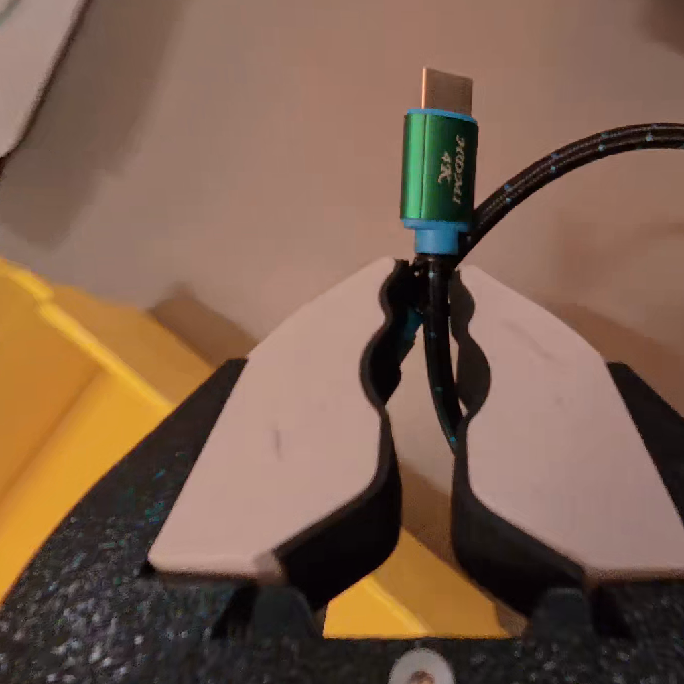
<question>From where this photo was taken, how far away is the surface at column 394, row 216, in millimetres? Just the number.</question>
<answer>307</answer>
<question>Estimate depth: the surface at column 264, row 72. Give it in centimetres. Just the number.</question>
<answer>33.2</answer>
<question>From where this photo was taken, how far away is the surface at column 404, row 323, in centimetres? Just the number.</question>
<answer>12.4</answer>
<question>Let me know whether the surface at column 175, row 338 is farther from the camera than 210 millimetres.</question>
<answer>yes</answer>
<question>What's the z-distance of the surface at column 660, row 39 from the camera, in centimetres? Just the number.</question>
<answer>26.5</answer>
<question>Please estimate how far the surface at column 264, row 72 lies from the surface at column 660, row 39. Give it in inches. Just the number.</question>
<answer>9.1</answer>
